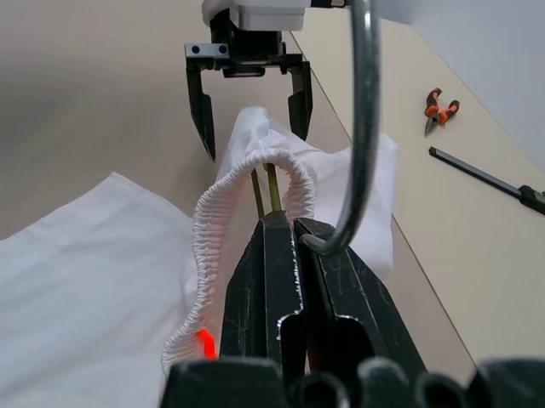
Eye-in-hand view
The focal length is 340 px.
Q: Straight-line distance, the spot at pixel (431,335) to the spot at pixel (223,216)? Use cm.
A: ~24.3 centimetres
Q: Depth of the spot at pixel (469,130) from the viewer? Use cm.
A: Somewhere near 56.5 centimetres.
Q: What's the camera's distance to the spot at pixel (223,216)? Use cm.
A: Maybe 14.0 centimetres.
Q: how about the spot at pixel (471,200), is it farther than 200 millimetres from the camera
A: Yes.
